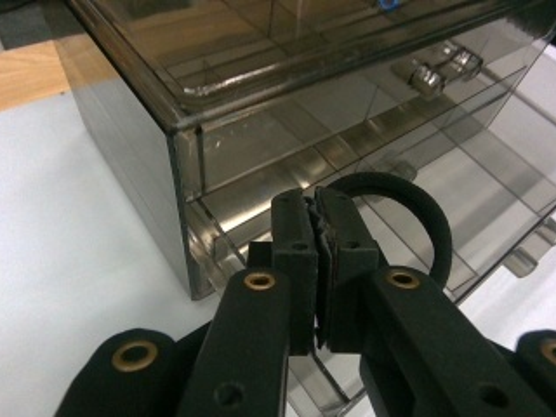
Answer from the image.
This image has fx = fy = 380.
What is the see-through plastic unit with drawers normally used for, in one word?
Storage
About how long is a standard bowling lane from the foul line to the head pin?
About 18 metres (60 feet)
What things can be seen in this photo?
There is a black gripper, a curved black loop, and a smoky see-through drawer unit on a white surface.
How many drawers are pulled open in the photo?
One drawer is pulled open.
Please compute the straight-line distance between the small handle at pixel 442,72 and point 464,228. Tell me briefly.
roughly 103 mm
